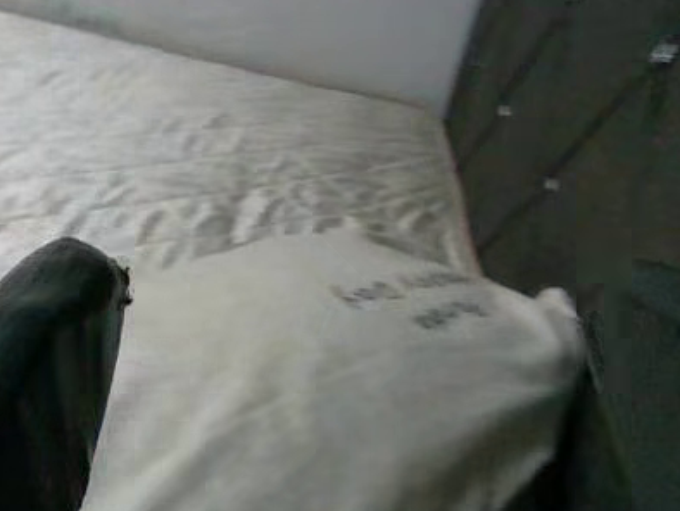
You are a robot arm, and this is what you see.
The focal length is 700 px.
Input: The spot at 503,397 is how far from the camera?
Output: 19.4 inches
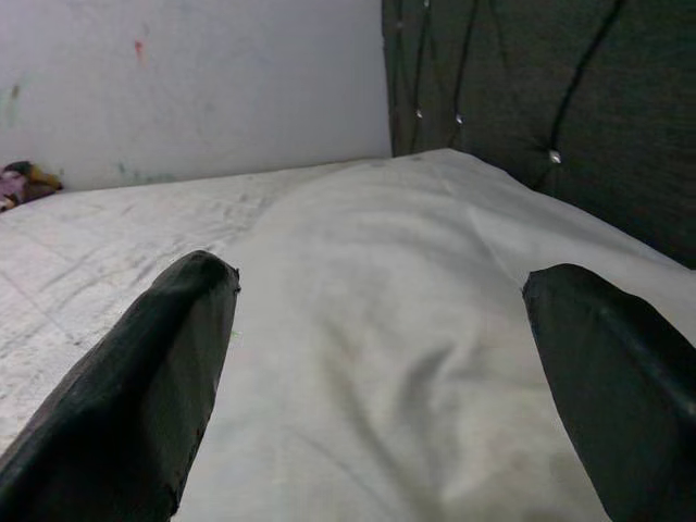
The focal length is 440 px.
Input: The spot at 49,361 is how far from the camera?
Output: 18.8 inches
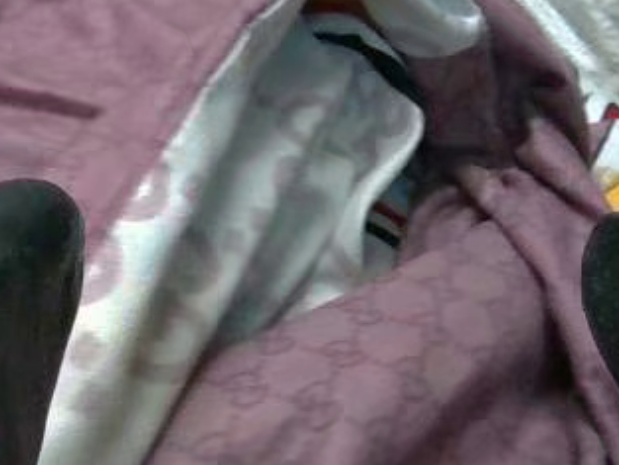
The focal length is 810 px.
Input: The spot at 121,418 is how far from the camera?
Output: 5.9 inches
